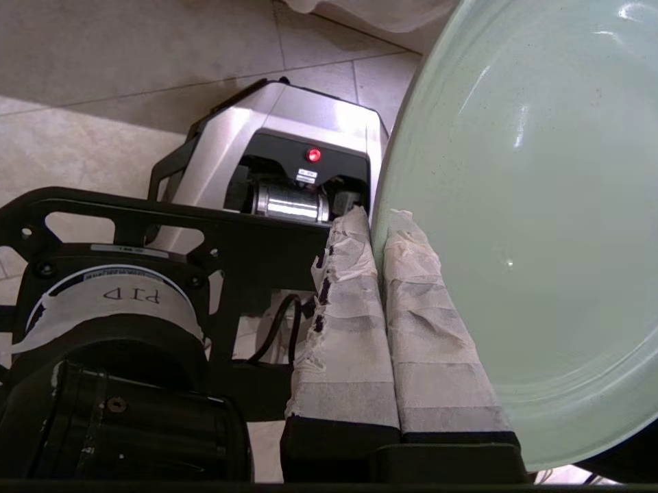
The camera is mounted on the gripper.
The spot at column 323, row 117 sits 90 cm from the camera.
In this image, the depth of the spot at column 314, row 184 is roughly 97 cm.
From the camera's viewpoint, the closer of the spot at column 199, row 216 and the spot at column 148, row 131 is the spot at column 199, row 216.
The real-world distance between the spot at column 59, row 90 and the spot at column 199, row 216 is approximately 86 cm.
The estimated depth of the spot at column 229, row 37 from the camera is 101 cm.
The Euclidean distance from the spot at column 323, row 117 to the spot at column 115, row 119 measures 47 cm.
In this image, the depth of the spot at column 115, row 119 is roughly 99 cm.
